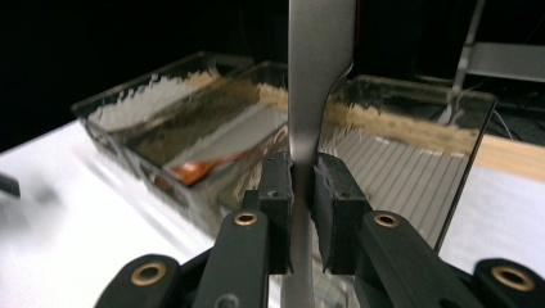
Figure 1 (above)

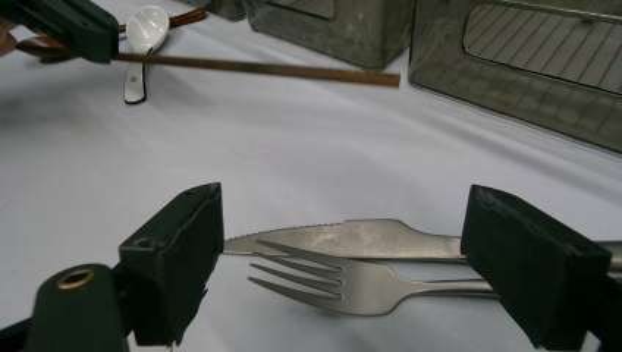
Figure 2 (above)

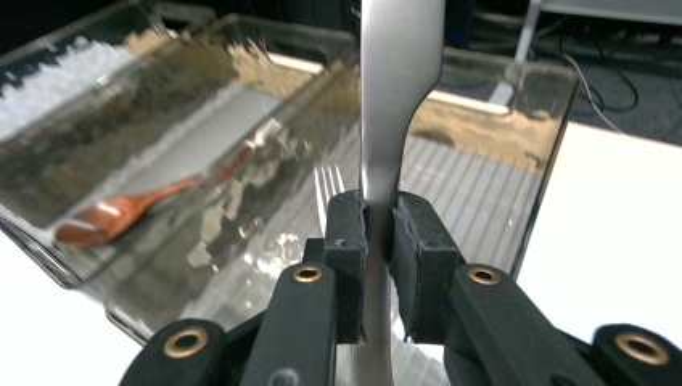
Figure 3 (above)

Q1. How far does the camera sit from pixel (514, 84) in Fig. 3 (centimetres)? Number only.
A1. 24.6

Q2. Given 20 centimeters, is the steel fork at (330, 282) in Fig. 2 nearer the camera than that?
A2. yes

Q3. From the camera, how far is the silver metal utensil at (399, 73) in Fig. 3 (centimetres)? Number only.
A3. 8.6

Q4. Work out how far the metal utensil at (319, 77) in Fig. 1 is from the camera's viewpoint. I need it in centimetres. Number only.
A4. 8.7

